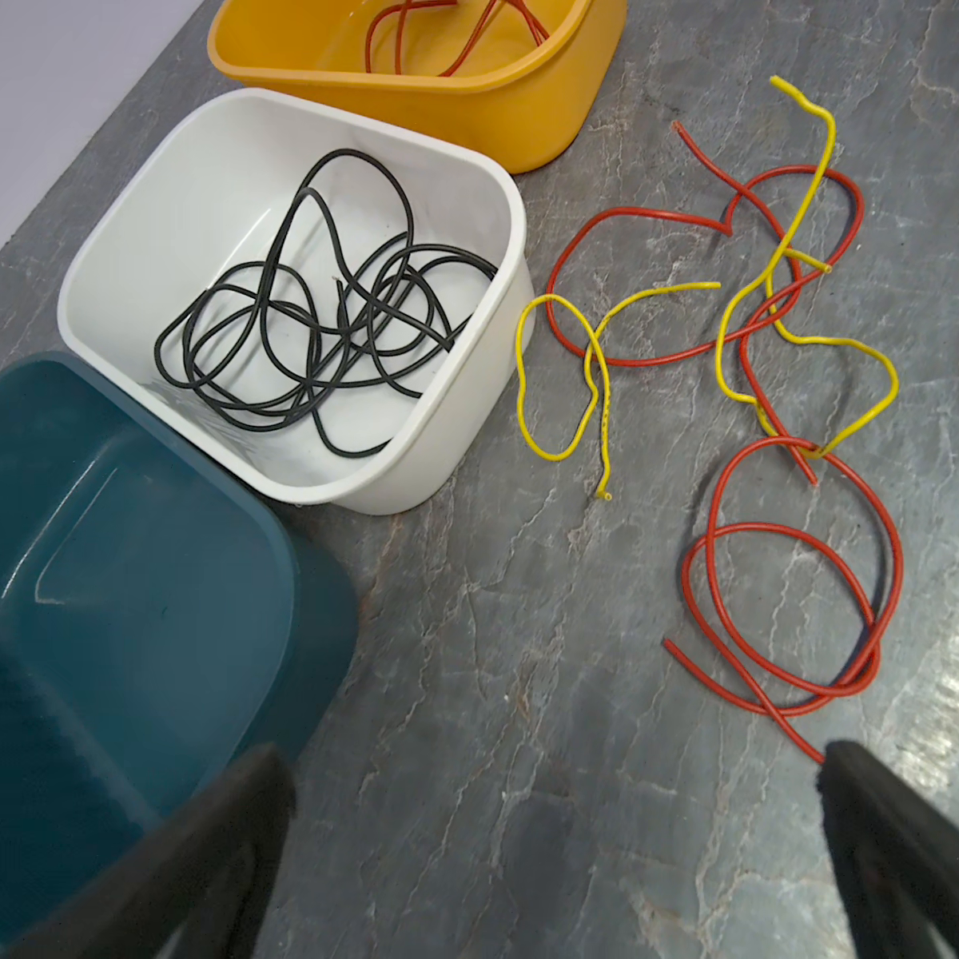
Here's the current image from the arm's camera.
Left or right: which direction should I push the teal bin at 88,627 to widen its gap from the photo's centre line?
left
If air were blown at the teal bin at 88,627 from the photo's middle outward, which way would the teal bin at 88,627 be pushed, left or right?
left
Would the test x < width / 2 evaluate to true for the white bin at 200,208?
yes
